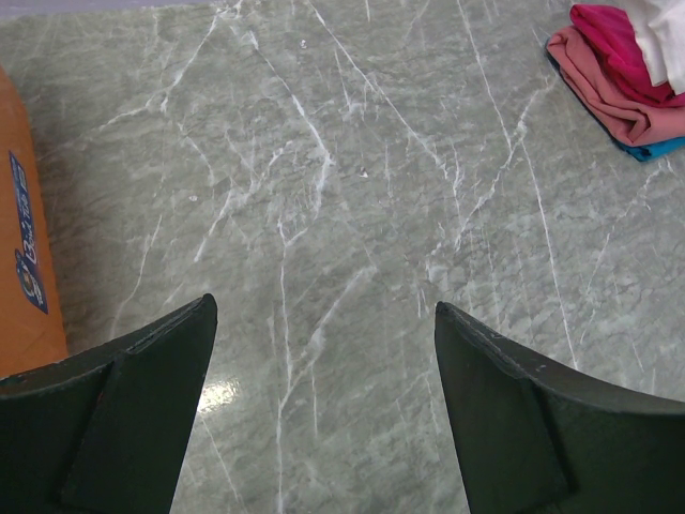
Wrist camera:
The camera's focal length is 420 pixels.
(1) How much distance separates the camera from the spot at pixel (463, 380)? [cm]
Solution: The camera sees the spot at pixel (463, 380) at a depth of 11.4 cm.
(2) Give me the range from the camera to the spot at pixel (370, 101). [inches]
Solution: The spot at pixel (370, 101) is at a depth of 19.6 in.
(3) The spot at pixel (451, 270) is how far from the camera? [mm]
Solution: The distance between the lens and the spot at pixel (451, 270) is 426 mm.
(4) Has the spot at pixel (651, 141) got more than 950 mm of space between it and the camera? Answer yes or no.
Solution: no
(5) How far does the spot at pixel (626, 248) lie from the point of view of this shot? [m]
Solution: The spot at pixel (626, 248) sits 0.482 m from the camera.
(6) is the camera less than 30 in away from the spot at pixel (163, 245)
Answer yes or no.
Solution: yes
